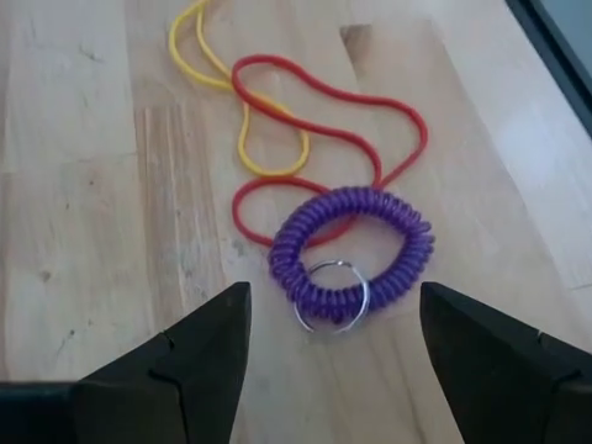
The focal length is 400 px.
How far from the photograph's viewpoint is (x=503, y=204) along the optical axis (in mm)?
153

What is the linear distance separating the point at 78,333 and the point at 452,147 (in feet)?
0.497

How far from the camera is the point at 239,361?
0.304 feet

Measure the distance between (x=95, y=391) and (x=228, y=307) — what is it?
0.160 feet

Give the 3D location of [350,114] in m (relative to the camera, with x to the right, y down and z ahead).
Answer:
(0.023, -0.045, 0.166)

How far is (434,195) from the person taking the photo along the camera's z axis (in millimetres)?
152

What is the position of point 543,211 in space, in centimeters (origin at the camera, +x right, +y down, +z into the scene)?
(9.5, -0.4, 15.3)

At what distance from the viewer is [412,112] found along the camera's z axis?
16.6 centimetres

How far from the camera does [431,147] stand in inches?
6.36

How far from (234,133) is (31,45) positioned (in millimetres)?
98

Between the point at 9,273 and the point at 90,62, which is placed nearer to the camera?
the point at 9,273

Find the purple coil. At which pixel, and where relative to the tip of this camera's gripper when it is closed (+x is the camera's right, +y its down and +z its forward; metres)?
[352,252], offset (0.009, -0.010, 0.031)

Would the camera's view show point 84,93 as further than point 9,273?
Yes

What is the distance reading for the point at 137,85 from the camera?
0.164m

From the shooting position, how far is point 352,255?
5.51 inches

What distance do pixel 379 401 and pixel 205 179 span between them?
0.315 ft

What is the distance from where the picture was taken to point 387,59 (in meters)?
0.180

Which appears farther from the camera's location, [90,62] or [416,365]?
[90,62]
